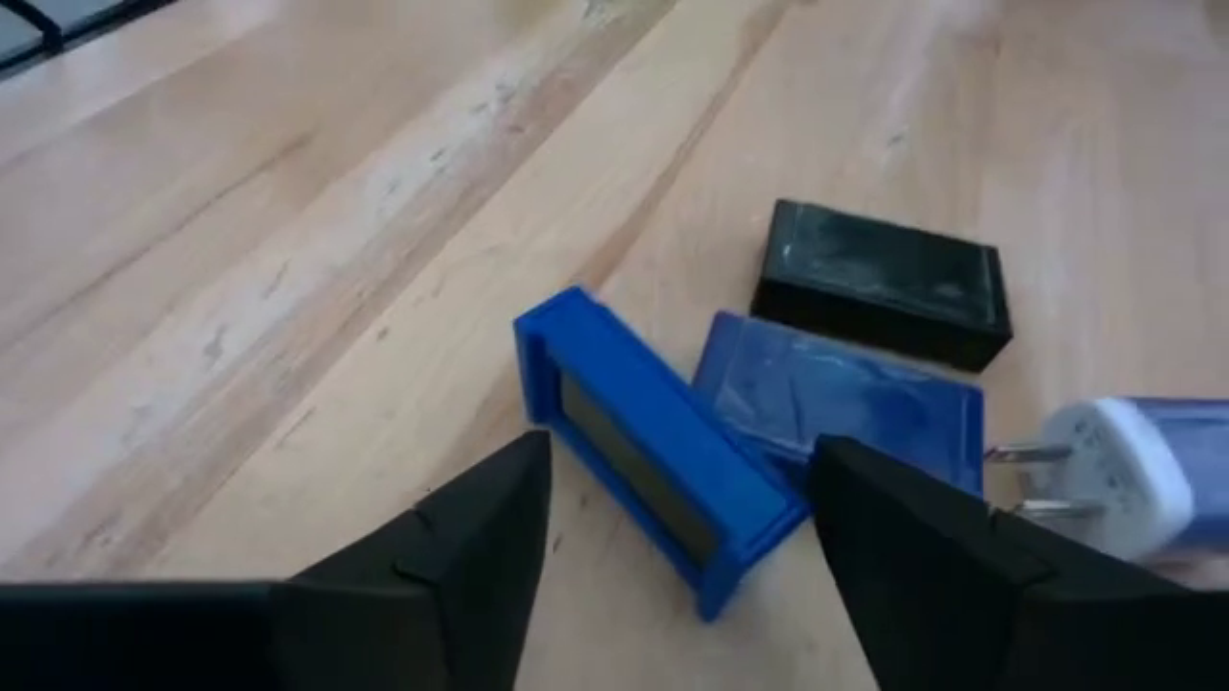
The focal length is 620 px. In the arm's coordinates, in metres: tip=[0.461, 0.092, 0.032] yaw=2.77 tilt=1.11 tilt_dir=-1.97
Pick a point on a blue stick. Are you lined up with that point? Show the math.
Blue stick: pixel (653, 452)
Where the gripper would land if lowered vertically: (678, 455)
Offset right in the picture ≈ -0.005 m
Offset up in the picture ≈ -0.004 m
Picture right, in the arm's axes = (cos(yaw), sin(yaw)) = (cos(2.77), sin(2.77)) = (-0.932, 0.363)
Picture up, in the arm's axes = (-sin(yaw), cos(yaw)) = (-0.363, -0.932)
Move = offset right × picture right + offset up × picture up = -0.005 × (-0.932, 0.363) + (-0.004) × (-0.363, -0.932) = (0.006, 0.002) m
Goal = tip + move = (0.461, 0.092) + (0.006, 0.002) = (0.467, 0.094) m
Distance to move = √(0.006² + 0.002²) = 0.006 m
Lined up (within 0.02 m)? 0.006 < 0.02, so yes
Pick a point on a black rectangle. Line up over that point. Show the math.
Black rectangle: pixel (884, 285)
Where the gripper would land if lowered vertically: (678, 455)
Offset right in the picture ≈ 0.056 m
Offset up in the picture ≈ 0.055 m
Picture right, in the arm's axes = (cos(yaw), sin(yaw)) = (cos(2.77), sin(2.77)) = (-0.932, 0.363)
Picture up, in the arm's axes = (-sin(yaw), cos(yaw)) = (-0.363, -0.932)
Move = offset right × picture right + offset up × picture up = 0.056 × (-0.932, 0.363) + 0.055 × (-0.363, -0.932) = (-0.072, -0.031) m
Goal = tip + move = (0.461, 0.092) + (-0.072, -0.031) = (0.389, 0.061) m
Distance to move = √((-0.072)² + (-0.031)²) = 0.078 m
Already lined up (within 0.02 m)? 0.078 ≥ 0.02, so no
